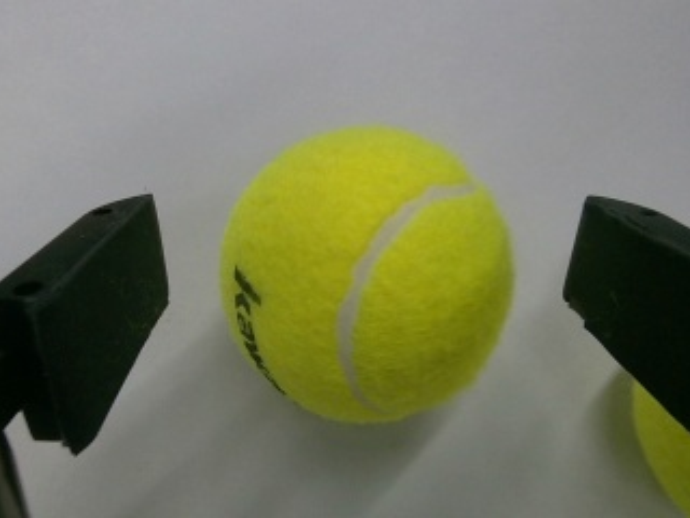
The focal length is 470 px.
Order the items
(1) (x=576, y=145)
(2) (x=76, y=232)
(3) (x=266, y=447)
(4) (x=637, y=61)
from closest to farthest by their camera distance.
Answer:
1. (2) (x=76, y=232)
2. (3) (x=266, y=447)
3. (1) (x=576, y=145)
4. (4) (x=637, y=61)

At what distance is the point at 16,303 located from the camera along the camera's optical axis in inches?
2.35

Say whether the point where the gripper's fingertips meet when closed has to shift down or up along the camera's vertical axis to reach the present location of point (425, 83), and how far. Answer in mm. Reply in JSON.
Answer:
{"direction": "up", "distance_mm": 63}

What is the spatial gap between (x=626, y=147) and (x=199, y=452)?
18.3cm

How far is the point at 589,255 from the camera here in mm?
90

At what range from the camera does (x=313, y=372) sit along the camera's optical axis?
0.281 feet

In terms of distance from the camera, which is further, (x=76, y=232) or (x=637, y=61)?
(x=637, y=61)

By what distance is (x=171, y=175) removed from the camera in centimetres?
15.2

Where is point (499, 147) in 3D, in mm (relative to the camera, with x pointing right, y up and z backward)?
(56, 41, -172)

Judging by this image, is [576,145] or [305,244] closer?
[305,244]

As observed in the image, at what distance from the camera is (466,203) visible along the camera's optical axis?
0.282 ft

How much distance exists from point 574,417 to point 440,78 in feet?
0.422

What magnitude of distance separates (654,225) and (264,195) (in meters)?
0.069

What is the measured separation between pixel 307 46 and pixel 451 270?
13.6cm

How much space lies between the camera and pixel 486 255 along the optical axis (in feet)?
0.283

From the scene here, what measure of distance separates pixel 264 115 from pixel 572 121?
118mm

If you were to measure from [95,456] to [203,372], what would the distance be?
0.033m

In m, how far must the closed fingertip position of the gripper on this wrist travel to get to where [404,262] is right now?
0.030

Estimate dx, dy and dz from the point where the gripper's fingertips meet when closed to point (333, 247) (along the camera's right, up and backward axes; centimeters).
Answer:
(-0.5, -0.3, 2.9)

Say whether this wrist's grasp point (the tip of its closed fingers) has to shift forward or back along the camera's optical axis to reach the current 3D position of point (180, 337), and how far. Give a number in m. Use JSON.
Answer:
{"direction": "forward", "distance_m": 0.023}

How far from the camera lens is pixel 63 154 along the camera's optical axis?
15.2 centimetres

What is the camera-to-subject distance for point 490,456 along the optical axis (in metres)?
0.128

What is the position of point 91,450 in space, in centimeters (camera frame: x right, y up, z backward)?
(-6.4, -4.8, -11.7)

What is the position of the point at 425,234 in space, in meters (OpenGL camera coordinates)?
(0.014, 0.004, -0.080)

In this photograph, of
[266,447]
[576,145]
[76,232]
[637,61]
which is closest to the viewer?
[76,232]

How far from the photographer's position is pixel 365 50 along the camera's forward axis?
0.184 meters
